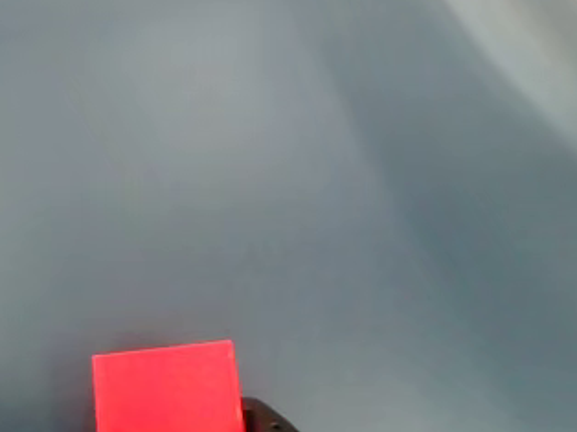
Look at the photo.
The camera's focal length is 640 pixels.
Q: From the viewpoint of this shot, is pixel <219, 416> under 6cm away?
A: No
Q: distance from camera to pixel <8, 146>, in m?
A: ~0.177m
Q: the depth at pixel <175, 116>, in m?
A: ~0.190m
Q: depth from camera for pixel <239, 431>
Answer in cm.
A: ~12.9cm
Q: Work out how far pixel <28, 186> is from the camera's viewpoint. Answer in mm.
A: ~174mm
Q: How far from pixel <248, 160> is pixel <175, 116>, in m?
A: ~0.026m
